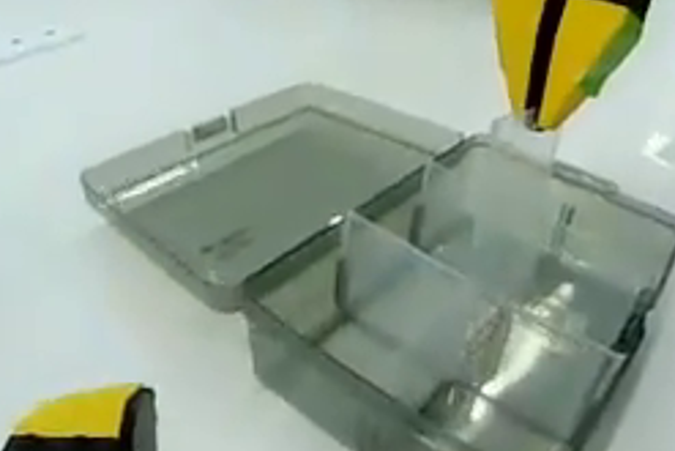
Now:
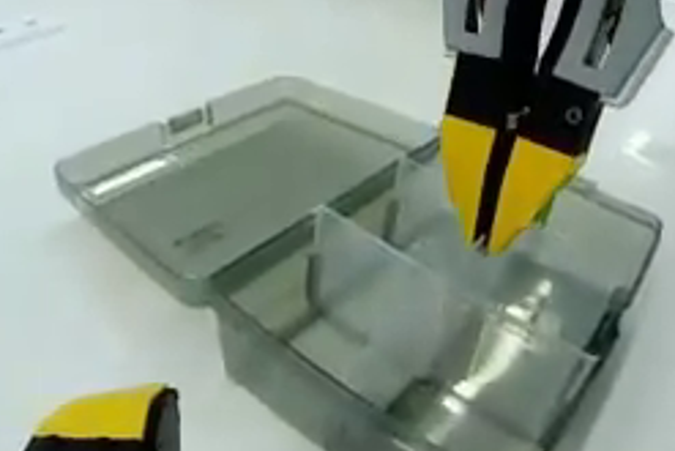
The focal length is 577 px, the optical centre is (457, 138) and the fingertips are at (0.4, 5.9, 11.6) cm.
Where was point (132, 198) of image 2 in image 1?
[158, 205]
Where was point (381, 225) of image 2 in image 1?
[407, 229]
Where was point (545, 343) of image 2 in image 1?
[571, 343]
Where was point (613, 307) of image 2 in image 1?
[639, 307]
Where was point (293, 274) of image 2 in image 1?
[322, 279]
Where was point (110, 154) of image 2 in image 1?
[135, 162]
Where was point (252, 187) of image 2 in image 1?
[278, 193]
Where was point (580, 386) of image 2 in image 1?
[608, 385]
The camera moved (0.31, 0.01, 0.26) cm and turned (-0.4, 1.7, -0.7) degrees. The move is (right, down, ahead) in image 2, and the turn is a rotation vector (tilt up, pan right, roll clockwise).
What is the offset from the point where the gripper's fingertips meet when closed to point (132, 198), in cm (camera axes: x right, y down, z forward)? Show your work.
Match in image 1: (158, 205)
Lens distortion: too large to triangulate
Depth by eye ≈ 21.9 cm
Right of the camera ≈ -13.9 cm
Down from the camera ≈ 2.6 cm
From the fingertips = (right, down, depth) - fingertips = (-13.9, 2.6, 21.9) - (0.4, 5.9, 11.6) = (-14.3, -3.3, 10.3) cm
Between the fingers? no
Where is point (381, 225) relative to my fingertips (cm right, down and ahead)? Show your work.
Match in image 1: (407, 229)
Lens distortion: small
With the camera's turn undone = (407, 229) rotated by (0.4, -1.7, 0.7) degrees = (389, 224)
Disparity in x = 389 - 381 = 8 px, too small to triangulate
Depth by eye ≈ 25.3 cm
Right of the camera = (x - centre x) * depth / focal length = (381 - 457) * 25.3 / 577 = -3.3 cm
Down from the camera = (y - centre y) * depth / focal length = (225 - 138) * 25.3 / 577 = 3.8 cm
From the fingertips = (right, down, depth) - fingertips = (-3.3, 3.8, 25.3) - (0.4, 5.9, 11.6) = (-3.7, -2.1, 13.7) cm
Between the fingers? no
